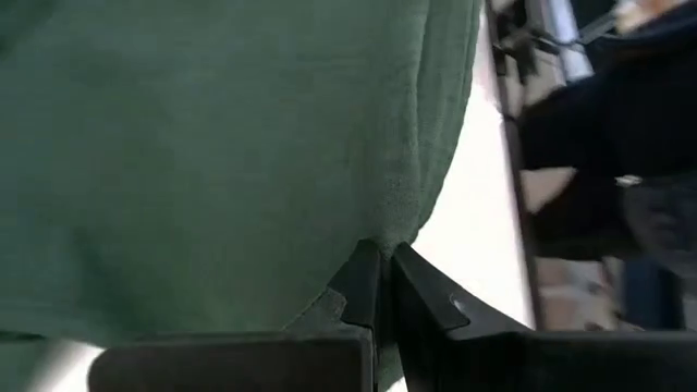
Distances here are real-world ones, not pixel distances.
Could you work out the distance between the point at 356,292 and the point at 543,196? 35.0 centimeters
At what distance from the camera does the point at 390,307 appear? 9.3 centimeters
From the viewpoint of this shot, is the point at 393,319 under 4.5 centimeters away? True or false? false
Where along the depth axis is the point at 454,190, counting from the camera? 30.5 centimeters
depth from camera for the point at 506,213 33.0 centimeters
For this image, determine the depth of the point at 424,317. 6.7 centimeters
